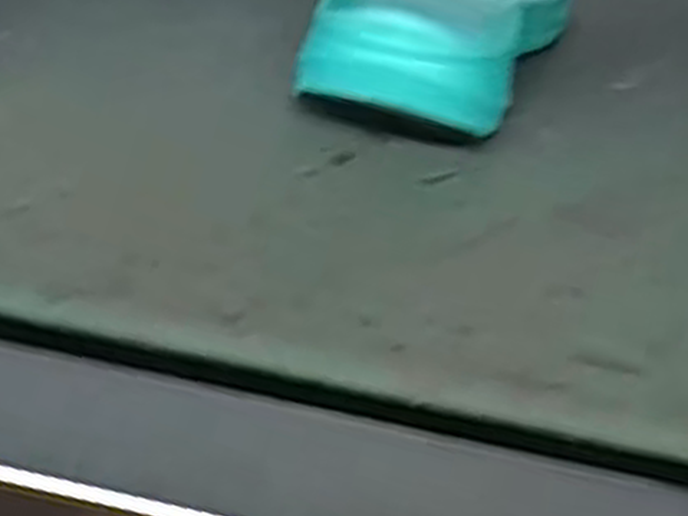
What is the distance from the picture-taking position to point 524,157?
0.398 m

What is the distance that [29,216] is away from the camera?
308 mm

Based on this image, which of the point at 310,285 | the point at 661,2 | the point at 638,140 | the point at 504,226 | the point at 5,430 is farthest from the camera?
the point at 661,2

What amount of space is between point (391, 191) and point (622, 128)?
4.70 inches

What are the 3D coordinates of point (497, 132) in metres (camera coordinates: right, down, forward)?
(0.054, -0.045, 0.410)

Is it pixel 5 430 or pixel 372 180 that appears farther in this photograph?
pixel 372 180

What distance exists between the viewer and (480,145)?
39.9 cm

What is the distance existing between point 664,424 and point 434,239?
0.293 ft

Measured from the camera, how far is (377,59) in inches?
14.51

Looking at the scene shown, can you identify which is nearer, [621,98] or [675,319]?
[675,319]

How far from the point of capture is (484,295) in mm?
313

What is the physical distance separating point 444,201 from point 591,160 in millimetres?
72

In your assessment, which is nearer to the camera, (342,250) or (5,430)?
(5,430)

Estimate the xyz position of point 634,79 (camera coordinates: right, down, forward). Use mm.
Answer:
(120, -75, 484)

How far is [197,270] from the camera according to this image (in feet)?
0.987

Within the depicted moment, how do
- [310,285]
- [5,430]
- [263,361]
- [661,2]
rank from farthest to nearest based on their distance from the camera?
[661,2], [310,285], [263,361], [5,430]

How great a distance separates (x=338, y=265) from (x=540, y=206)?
0.085 metres

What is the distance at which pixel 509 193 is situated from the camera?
0.371 m

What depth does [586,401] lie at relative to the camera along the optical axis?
0.279 meters

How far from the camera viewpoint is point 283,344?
279 mm

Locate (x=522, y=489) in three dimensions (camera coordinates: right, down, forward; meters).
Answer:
(0.036, 0.047, 0.238)

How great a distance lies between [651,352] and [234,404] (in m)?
0.116

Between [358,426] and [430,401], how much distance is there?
30 millimetres
